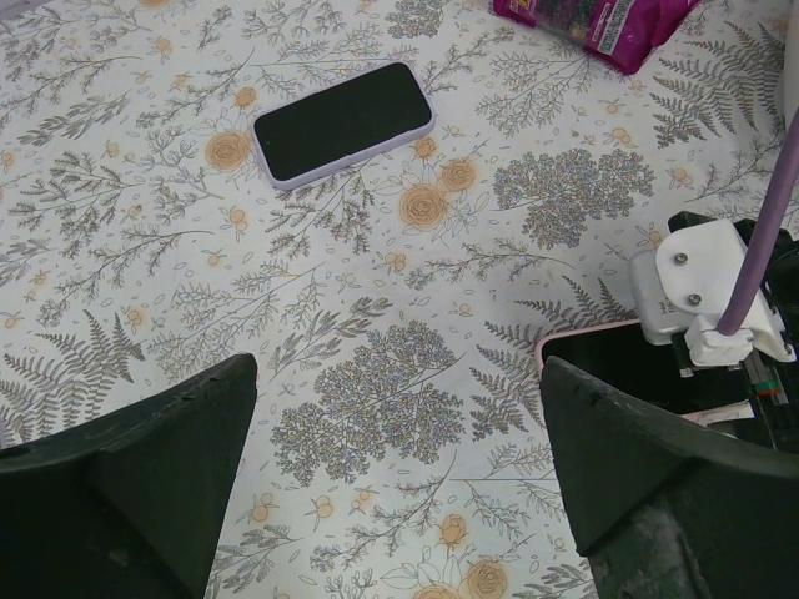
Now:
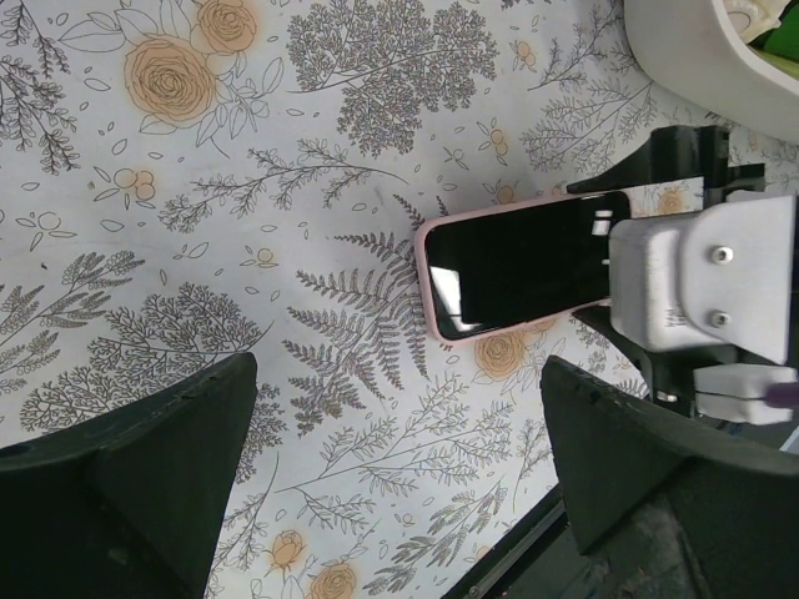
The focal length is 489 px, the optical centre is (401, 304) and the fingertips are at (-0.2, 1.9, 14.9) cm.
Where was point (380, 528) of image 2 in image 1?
[532, 542]
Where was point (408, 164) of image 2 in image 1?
[575, 254]
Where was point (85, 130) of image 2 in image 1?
[375, 233]
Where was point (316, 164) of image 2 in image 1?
[505, 253]
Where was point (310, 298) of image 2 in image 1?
[492, 341]
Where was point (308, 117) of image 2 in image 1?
[503, 225]
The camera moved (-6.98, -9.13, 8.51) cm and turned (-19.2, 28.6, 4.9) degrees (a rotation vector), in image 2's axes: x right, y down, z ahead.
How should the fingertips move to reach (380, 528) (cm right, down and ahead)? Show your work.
Match in image 1: (532, 542)
Lens distortion: small
Corrected for the turn = (532, 542) rotated by (19.2, -28.6, -4.9) degrees = (291, 357)
Parallax in y = 357 - 528 = -171 px
Pixels from centre = 357 - 304 = 53 px
Depth = (focal length * move down - pixels from centre * move ahead) / parallax = (489 * (-9.13) - 53 * 8.51) / (-171) = (-4464.57 - 451.03) / (-171) = -4915.6 / (-171) = 28.7 cm
Right of the camera ~ -1.2 cm
Down from the camera ~ 13.3 cm
From the fingertips = (right, down, depth) - fingertips = (-1.2, 13.3, 28.7) - (-0.2, 1.9, 14.9) = (-1.0, 11.4, 13.8) cm
Between the fingers? no
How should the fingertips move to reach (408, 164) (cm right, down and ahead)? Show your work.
Match in image 1: (575, 254)
Lens distortion: small
Corrected for the turn = (575, 254) rotated by (19.2, -28.6, -4.9) degrees = (313, 74)
Parallax in x = 313 - 408 = -95 px
Pixels from centre = 313 - 401 = -88 px
Depth = (focal length * move right - pixels from centre * move ahead) / parallax = (489 * (-6.98) - (-88) * 8.51) / (-95) = (-3413.22 - (-748.88)) / (-95) = -2664.34 / (-95) = 28.0 cm
Right of the camera = (x - centre x) * depth / focal length = (408 - 401) * 28.0 / 489 = 0.4 cm
Down from the camera = (y - centre y) * depth / focal length = (164 - 304) * 28.0 / 489 = -8.0 cm
From the fingertips = (right, down, depth) - fingertips = (0.4, -8.0, 28.0) - (-0.2, 1.9, 14.9) = (0.6, -9.9, 13.1) cm
Between the fingers? no
